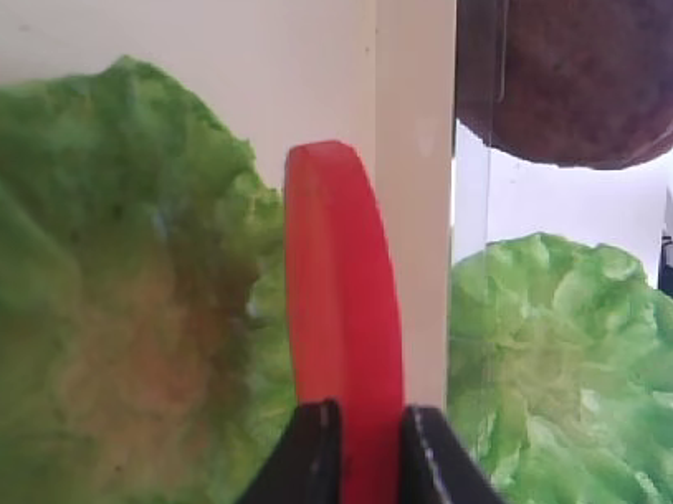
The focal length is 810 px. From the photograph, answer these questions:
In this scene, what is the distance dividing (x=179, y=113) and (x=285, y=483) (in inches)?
3.64

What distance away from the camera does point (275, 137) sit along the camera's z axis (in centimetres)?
22.2

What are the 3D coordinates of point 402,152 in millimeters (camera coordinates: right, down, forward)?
(21, -32, 262)

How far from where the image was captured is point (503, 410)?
32.2cm

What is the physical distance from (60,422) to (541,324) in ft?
0.671

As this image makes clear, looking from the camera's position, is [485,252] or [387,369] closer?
[387,369]

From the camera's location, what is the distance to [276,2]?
214mm

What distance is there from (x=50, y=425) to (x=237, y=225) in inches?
2.30

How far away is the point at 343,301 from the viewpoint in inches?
4.41

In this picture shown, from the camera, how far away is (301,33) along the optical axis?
0.224m

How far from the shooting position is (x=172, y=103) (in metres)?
0.162

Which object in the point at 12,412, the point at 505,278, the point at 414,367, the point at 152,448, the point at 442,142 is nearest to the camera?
the point at 12,412

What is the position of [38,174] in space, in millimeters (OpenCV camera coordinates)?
(-50, -13, 138)

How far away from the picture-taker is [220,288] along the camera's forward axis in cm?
17.9

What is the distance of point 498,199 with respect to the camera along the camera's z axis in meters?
0.368

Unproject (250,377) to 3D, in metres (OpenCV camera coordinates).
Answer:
(-0.020, 0.030, 0.191)

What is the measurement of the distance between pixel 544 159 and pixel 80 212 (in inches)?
6.51

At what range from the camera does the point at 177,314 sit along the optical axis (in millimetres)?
170

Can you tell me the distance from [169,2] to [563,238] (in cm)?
17.5

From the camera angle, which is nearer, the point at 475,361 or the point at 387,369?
the point at 387,369

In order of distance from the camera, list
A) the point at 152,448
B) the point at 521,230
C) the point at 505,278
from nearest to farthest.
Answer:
1. the point at 152,448
2. the point at 505,278
3. the point at 521,230

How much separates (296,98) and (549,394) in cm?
16.0

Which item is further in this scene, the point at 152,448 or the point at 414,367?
the point at 414,367
